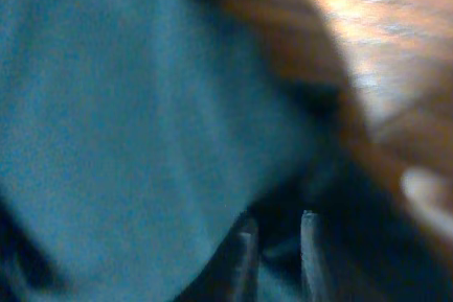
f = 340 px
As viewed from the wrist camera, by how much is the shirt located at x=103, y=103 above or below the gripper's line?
1.0 centimeters up
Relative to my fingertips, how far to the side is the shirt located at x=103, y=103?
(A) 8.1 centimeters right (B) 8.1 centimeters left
B
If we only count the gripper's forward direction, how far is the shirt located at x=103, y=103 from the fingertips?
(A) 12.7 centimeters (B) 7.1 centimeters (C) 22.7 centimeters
B
